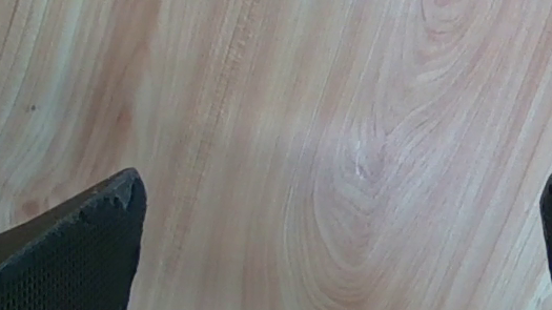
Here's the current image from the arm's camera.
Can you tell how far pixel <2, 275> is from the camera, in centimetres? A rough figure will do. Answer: 9 centimetres.
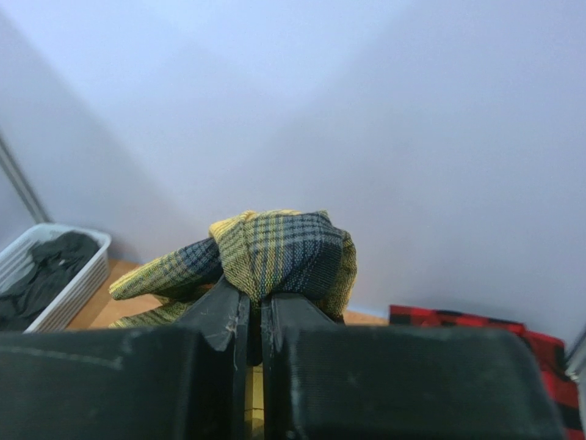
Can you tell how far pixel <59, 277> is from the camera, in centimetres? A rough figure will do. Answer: 85 centimetres.
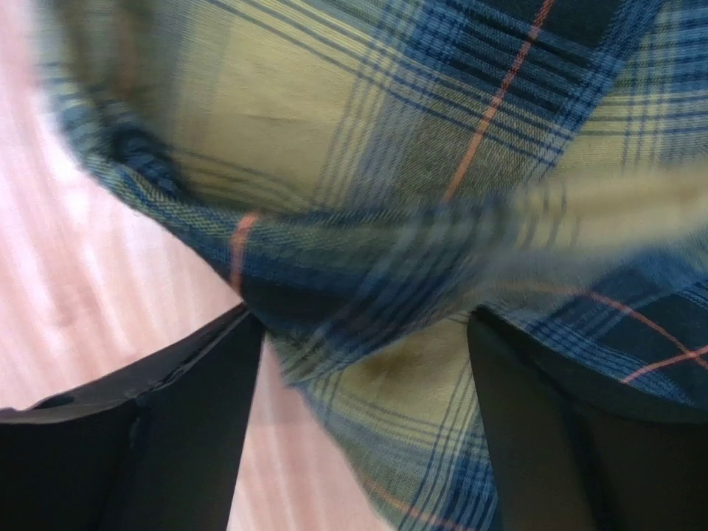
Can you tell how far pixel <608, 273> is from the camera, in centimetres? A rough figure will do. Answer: 14 centimetres.
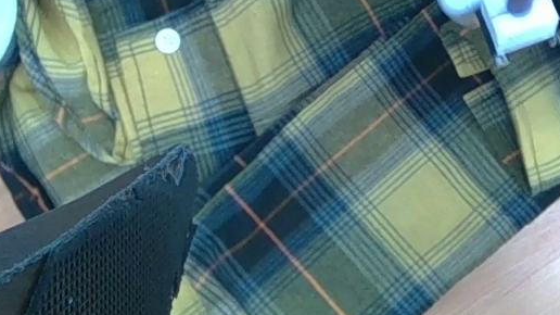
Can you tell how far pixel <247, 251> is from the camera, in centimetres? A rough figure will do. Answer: 37 centimetres.
